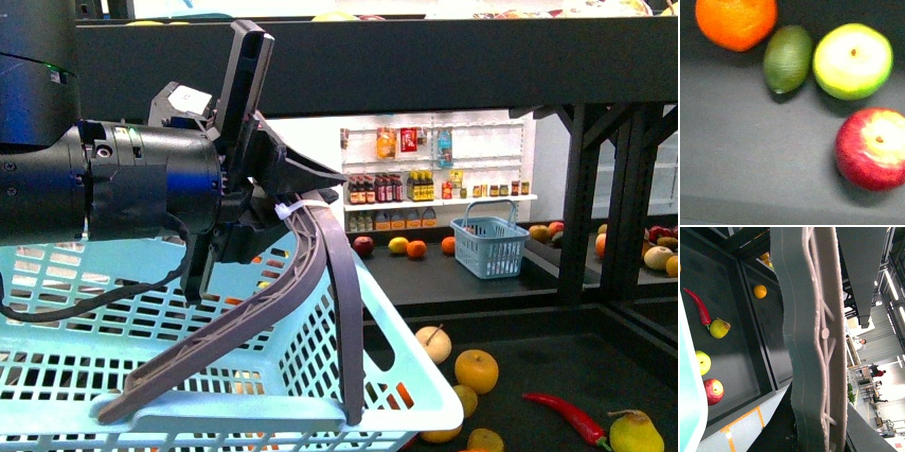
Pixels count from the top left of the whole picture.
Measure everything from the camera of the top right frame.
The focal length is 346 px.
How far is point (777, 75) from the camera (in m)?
0.39
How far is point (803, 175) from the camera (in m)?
0.39
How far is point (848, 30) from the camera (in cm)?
38.4
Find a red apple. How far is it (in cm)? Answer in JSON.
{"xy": [877, 149], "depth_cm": 32.5}
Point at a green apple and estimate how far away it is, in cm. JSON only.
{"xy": [852, 60], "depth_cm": 36.8}
